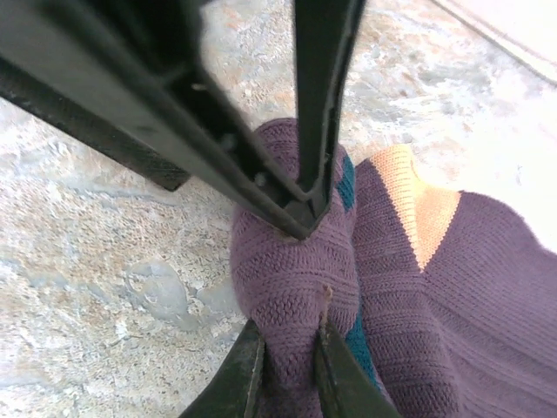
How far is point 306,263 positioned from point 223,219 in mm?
52

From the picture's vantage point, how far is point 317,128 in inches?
2.95

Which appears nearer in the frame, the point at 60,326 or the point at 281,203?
the point at 281,203

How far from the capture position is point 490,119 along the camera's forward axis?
0.654 feet

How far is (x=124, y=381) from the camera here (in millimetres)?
95

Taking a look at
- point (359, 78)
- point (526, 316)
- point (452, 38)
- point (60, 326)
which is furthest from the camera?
point (452, 38)

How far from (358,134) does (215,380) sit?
136mm

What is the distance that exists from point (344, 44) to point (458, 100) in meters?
0.171

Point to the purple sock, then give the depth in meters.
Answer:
(291, 279), 0.083 meters

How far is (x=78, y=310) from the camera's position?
10.2 cm

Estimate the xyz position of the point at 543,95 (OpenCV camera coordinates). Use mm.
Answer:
(176, -77, 227)

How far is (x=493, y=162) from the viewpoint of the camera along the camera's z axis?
180 mm

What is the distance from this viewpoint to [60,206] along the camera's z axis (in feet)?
0.384

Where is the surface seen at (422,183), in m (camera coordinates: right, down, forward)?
(0.055, -0.010, 0.132)

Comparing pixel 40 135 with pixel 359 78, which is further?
pixel 359 78

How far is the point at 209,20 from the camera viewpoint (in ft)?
0.621

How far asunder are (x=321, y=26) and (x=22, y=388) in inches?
4.54

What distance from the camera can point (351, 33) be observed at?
62mm
